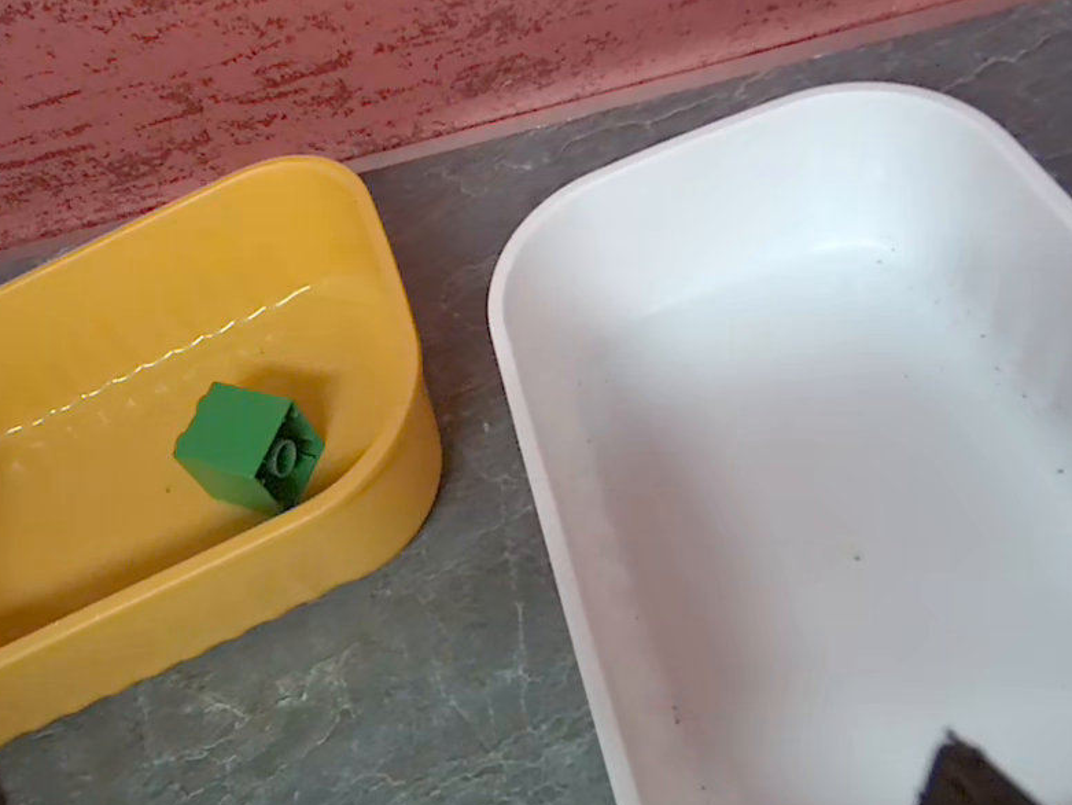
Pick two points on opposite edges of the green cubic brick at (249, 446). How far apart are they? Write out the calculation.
Actual size ≈ 4.9 cm
Endpoints: (191, 421), (312, 475)
Size in pixels = sqrt((312 - 191)^2 + (475 - 421)^2) = 133 px
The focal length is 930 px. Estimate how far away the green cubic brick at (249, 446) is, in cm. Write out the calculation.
Depth = focal length * actual size / size in pixels = 930 * 4.9 / 133 = 34.3 cm
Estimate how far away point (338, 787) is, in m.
0.289
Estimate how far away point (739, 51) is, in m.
0.453
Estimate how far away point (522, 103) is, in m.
0.476
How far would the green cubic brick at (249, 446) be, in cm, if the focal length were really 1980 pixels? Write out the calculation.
Depth = focal length * actual size / size in pixels = 1980 * 4.9 / 133 = 72.9 cm
